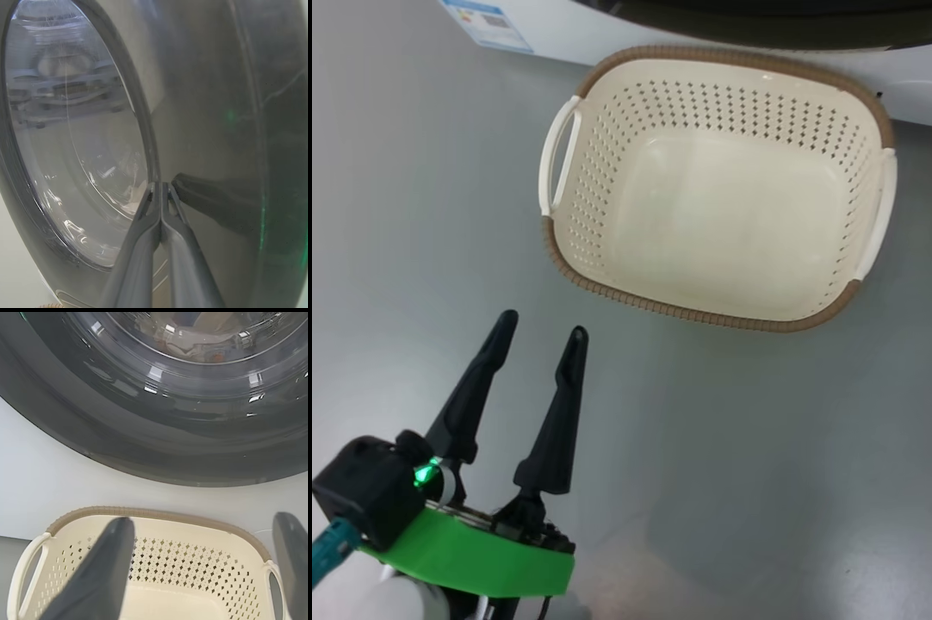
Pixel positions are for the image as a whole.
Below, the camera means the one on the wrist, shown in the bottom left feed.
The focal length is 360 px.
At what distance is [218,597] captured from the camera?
1.707 feet

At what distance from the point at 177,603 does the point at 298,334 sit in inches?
15.80

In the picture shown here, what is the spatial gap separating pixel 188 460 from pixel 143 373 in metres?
0.10

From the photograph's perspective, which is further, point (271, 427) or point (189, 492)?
point (189, 492)

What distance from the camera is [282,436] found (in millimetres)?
334

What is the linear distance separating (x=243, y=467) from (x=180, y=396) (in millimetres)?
97

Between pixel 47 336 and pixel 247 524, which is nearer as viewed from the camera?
pixel 47 336

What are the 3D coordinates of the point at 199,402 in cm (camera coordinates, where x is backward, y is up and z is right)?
(-36.1, 6.5, 4.8)

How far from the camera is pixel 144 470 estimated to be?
0.38m

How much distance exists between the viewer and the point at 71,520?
44.9cm

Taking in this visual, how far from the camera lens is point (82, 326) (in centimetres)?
34.3

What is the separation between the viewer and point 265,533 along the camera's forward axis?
48.4 cm

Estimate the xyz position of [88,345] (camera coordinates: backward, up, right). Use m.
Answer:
(-0.347, 0.113, -0.060)

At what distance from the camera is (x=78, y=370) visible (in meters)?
0.34

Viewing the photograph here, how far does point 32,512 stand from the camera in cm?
51.0

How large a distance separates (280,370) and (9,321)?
0.25m

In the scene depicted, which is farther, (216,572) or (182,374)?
(216,572)
